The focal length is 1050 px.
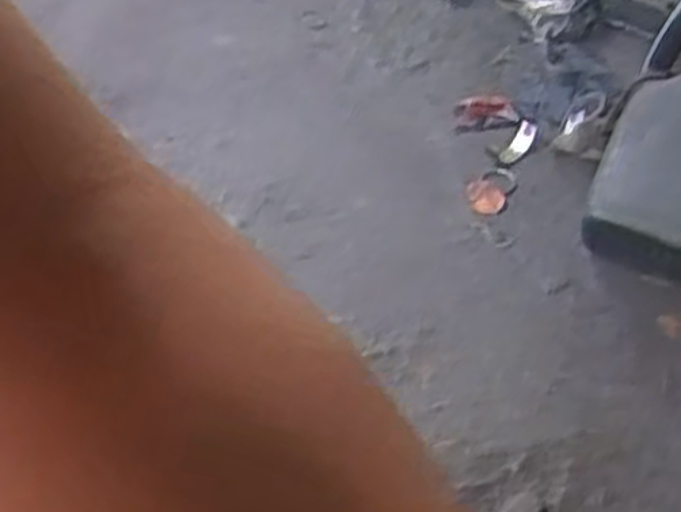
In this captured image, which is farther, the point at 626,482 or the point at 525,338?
the point at 525,338

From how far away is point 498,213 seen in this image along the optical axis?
1.204 metres

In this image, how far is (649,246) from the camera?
3.568ft

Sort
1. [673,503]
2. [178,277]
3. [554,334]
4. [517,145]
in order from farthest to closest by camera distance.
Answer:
[517,145]
[554,334]
[673,503]
[178,277]

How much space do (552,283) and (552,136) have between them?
207mm

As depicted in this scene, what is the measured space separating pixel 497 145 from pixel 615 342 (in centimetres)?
28.4

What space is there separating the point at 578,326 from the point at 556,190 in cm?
16.9

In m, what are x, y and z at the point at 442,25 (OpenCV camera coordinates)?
(0.138, -0.311, 1.416)

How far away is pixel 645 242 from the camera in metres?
1.086

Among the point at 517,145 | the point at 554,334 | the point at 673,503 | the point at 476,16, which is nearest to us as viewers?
the point at 673,503

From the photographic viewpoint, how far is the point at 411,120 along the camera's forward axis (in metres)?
1.299

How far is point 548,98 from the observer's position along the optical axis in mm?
1296

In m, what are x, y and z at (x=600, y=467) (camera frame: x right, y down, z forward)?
(0.242, 0.197, 0.977)

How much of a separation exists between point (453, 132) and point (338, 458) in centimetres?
117.6

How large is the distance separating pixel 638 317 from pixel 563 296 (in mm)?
80

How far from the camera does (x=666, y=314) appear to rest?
1.101 metres

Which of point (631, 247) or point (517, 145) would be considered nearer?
point (631, 247)

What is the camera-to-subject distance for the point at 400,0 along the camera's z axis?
1477mm

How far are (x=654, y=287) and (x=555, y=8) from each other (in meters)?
0.432

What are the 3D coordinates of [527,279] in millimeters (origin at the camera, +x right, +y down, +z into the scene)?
(201, 25, 1133)

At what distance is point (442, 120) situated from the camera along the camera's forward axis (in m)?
1.288

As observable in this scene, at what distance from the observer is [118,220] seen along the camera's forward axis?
13.1 centimetres

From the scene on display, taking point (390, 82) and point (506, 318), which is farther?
point (390, 82)
